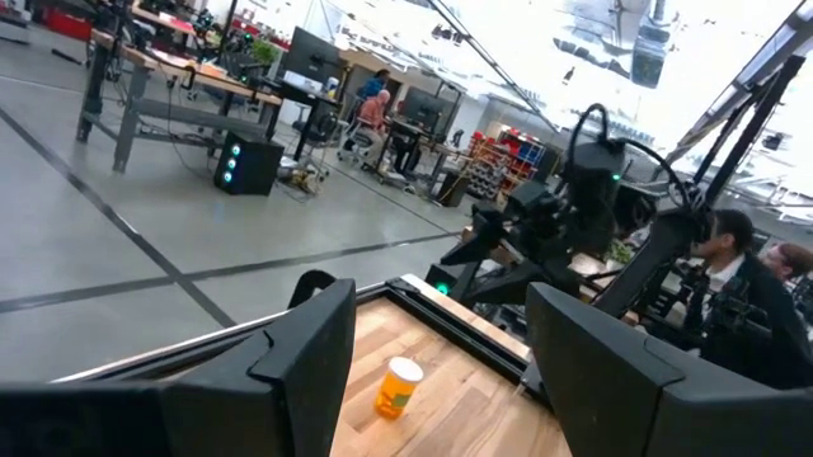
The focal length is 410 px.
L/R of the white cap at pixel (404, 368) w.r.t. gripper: left
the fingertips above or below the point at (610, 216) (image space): below
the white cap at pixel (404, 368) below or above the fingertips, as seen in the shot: below
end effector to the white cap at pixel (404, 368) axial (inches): 13.1
